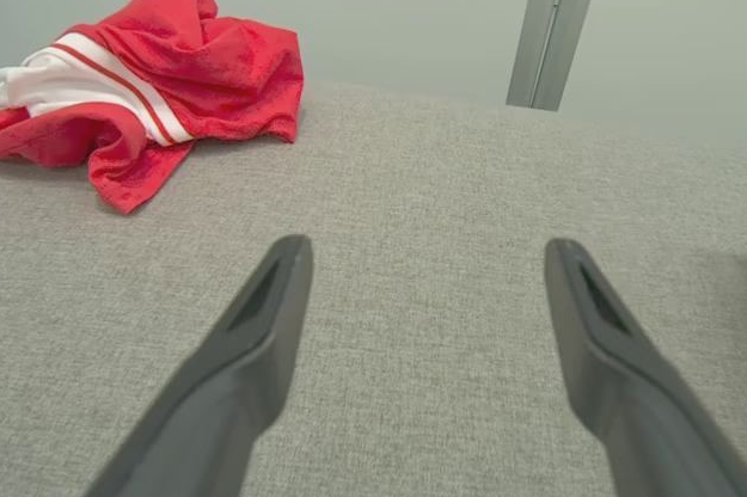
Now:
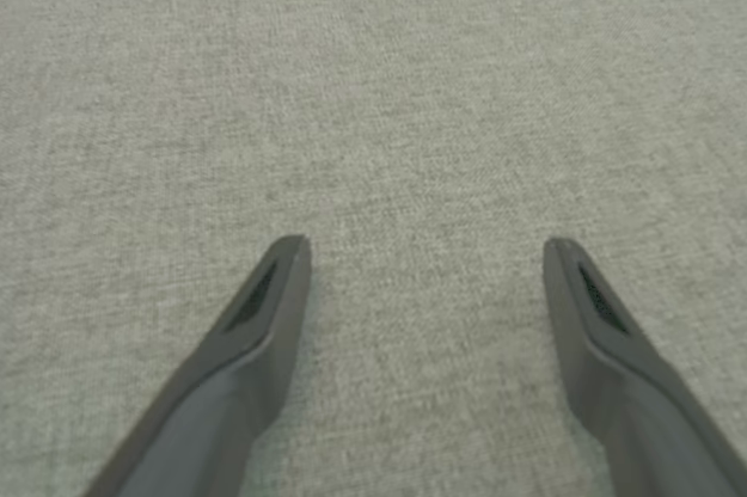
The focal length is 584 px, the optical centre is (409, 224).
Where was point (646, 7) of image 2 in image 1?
[694, 208]
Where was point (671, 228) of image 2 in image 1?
[667, 301]
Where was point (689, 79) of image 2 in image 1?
[702, 247]
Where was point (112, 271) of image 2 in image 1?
[442, 256]
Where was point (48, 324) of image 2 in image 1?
[421, 267]
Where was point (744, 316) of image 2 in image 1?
[686, 336]
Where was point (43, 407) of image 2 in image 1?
[423, 290]
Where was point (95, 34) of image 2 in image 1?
[420, 160]
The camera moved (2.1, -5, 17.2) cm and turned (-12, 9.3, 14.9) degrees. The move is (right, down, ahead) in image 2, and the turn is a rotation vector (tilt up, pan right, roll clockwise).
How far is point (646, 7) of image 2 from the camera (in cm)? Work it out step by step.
In image 1: (694, 208)
Lens distortion: small
Corrected for the turn = (694, 208) rotated by (12, -9.3, -14.9) degrees = (565, 29)
Parallax in x = 565 − 646 = -81 px
Pixels from centre = 565 − 409 = 156 px
Depth = (focal length × move right − pixels from centre × move ahead) / parallax = (584 × 2.1 − 156 × 17.2) / (-81) = (1226.4 − 2683.2) / (-81) = -1456.8 / (-81) = 18.0 cm
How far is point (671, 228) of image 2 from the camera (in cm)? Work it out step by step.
In image 1: (667, 301)
Lens distortion: small
Corrected for the turn = (667, 301) rotated by (12, -9.3, -14.9) degrees = (557, 125)
Parallax in x = 557 − 671 = -114 px
Pixels from centre = 557 − 409 = 148 px
Depth = (focal length × move right − pixels from centre × move ahead) / parallax = (584 × 2.1 − 148 × 17.2) / (-114) = (1226.4 − 2545.6) / (-114) = -1319.2 / (-114) = 11.6 cm
